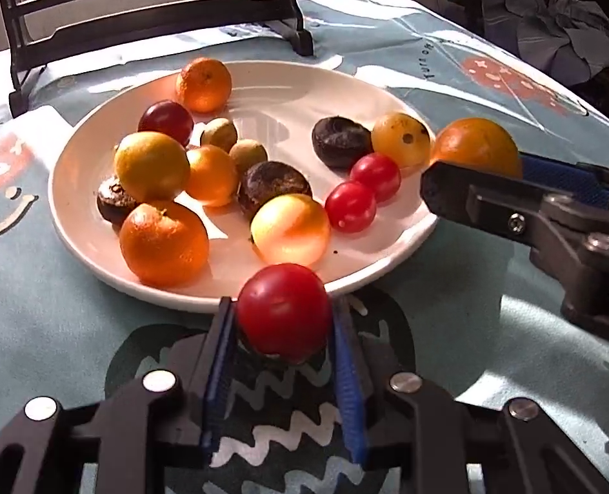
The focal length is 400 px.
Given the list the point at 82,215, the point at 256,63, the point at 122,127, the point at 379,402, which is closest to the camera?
the point at 379,402

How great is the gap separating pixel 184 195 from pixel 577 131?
0.387 metres

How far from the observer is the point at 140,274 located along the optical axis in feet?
0.577

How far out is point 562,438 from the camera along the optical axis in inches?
2.34

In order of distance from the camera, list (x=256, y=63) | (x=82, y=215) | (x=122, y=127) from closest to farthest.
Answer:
(x=82, y=215) → (x=122, y=127) → (x=256, y=63)

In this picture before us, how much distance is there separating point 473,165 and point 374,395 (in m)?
0.079

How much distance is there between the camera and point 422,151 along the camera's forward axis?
24.0cm

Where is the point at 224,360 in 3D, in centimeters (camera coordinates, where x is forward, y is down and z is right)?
(9.3, 2.8, -1.9)

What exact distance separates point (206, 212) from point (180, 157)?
0.153ft

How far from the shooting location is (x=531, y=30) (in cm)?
85.1

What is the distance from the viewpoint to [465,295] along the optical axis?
207 millimetres

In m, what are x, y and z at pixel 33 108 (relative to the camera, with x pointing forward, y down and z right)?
(0.326, -0.140, -0.285)

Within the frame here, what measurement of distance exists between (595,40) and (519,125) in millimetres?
894

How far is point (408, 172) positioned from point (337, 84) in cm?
12.1

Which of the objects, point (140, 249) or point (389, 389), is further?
point (140, 249)

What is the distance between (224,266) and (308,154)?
4.57 inches

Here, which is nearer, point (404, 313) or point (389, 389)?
point (389, 389)

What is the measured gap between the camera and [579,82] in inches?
29.86

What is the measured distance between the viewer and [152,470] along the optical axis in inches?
2.20

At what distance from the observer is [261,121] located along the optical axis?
1.011 feet

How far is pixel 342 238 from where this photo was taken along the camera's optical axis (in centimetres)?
22.3

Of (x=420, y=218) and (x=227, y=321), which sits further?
(x=420, y=218)

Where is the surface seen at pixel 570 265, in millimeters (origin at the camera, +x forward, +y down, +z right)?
(72, 5, 57)
